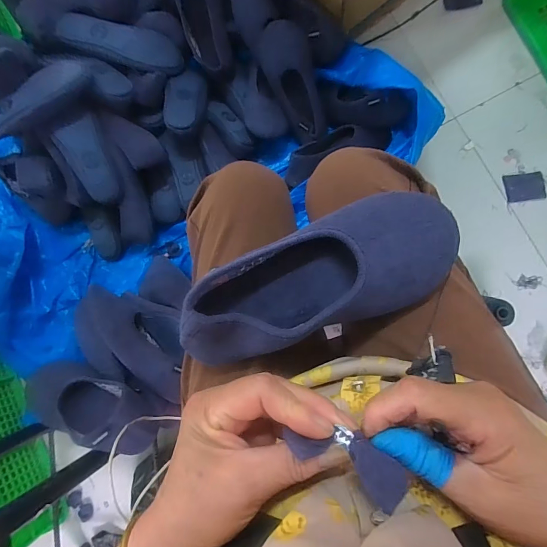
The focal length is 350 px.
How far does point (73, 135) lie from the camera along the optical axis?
2.411 ft

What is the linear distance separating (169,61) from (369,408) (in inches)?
33.18

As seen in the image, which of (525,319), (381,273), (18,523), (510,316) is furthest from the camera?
(525,319)

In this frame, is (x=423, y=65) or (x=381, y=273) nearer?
(x=381, y=273)

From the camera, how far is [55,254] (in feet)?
2.971

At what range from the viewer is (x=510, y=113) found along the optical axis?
798 mm

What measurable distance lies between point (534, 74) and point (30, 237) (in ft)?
4.155

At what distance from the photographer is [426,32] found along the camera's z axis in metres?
0.840

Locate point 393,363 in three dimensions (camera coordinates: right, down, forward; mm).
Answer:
(98, 73, 288)

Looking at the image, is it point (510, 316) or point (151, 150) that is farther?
point (151, 150)

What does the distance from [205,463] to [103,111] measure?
0.760 meters

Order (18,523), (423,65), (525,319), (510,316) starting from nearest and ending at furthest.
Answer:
(18,523), (510,316), (525,319), (423,65)

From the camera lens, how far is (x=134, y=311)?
24.17 inches

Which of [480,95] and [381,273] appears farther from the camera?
[480,95]

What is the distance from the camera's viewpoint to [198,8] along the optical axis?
728 mm

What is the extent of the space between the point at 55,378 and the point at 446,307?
0.609 m

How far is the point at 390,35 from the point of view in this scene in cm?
84.4

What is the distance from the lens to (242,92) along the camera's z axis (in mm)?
838

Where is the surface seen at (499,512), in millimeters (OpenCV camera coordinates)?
(113, 119, 176)

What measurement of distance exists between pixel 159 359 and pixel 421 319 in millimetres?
460

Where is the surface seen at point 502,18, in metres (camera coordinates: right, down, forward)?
(0.526, -0.585, 0.811)

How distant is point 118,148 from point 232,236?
0.537 metres

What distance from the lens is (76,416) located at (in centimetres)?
56.2
